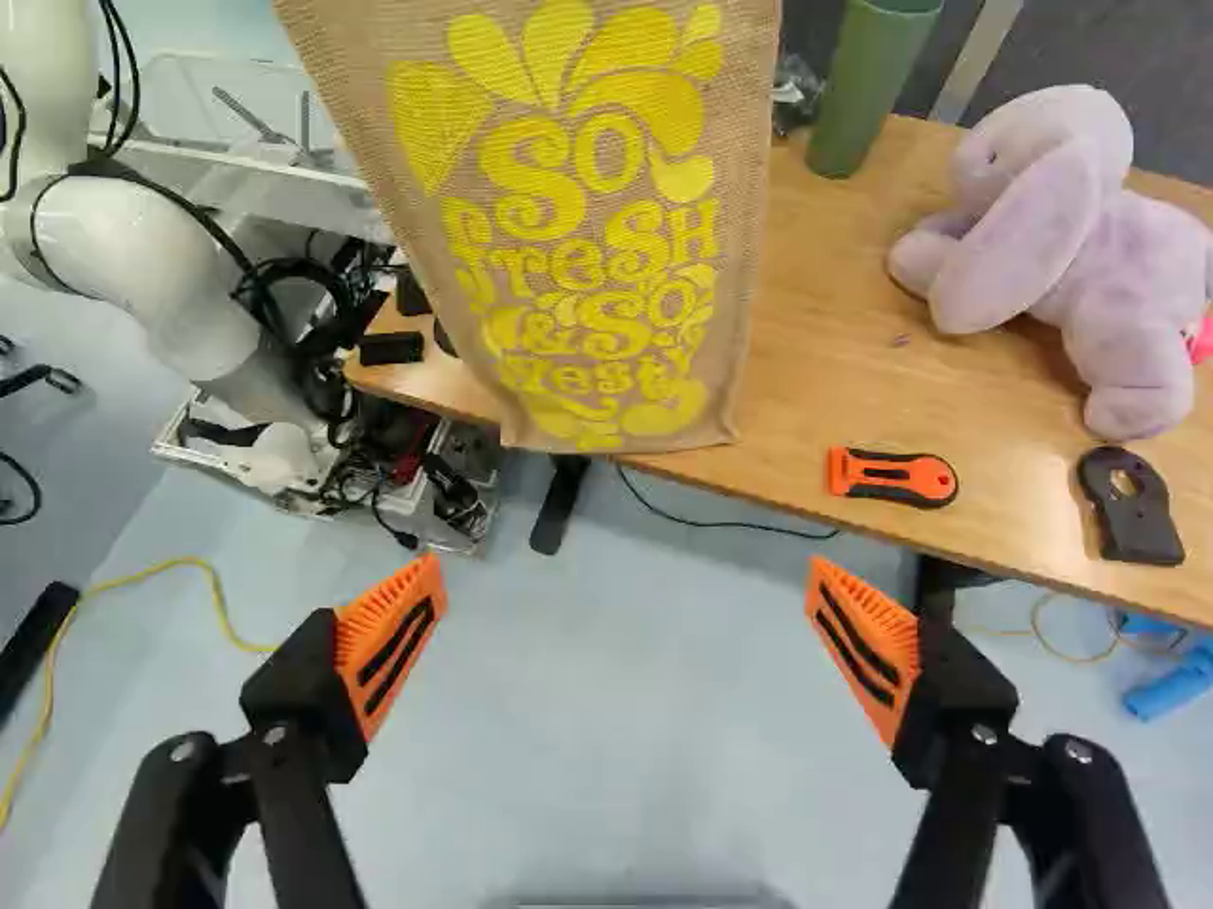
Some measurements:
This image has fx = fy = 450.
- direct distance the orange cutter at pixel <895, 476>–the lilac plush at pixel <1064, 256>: 224mm
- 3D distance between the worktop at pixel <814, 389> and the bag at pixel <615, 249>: 281mm
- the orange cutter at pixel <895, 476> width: 42mm
